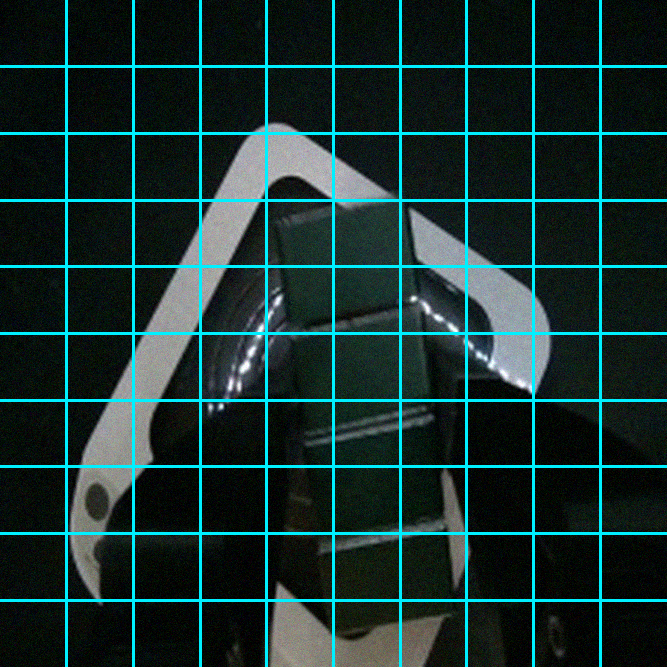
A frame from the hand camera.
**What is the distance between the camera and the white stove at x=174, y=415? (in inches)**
8.2 inches

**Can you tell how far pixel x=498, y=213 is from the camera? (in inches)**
8.8 inches

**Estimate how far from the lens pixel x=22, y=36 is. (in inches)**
11.6 inches

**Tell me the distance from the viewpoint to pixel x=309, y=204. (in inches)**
8.4 inches

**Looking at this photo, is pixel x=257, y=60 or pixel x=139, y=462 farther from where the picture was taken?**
pixel x=257, y=60

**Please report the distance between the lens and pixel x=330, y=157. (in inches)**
8.3 inches

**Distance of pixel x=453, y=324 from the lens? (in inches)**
7.7 inches

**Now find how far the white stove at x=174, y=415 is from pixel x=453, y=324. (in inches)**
5.0 inches

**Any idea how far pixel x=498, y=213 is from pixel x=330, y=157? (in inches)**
3.3 inches

